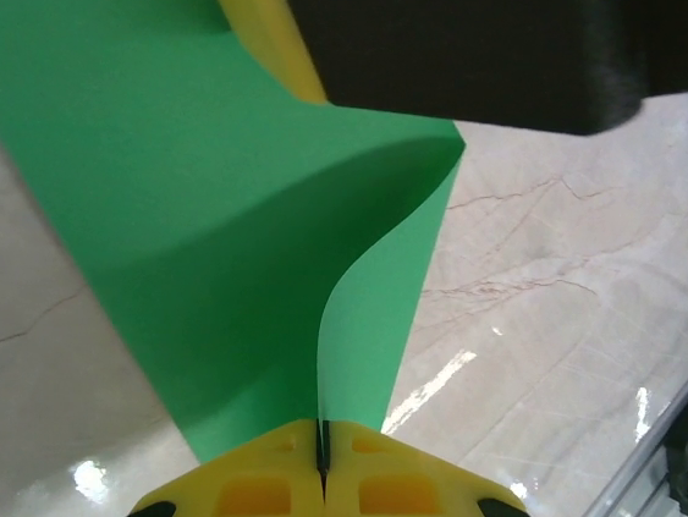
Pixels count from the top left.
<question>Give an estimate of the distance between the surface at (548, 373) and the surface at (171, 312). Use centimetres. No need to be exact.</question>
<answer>15</answer>
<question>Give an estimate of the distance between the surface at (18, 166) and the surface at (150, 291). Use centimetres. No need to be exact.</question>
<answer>3</answer>
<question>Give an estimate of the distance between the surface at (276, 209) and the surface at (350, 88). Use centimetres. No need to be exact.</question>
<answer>5</answer>
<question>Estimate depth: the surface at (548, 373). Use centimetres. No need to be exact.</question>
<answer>19</answer>
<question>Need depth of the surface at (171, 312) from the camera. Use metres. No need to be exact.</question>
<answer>0.10</answer>
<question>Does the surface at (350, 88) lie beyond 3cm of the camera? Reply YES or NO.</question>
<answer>YES</answer>
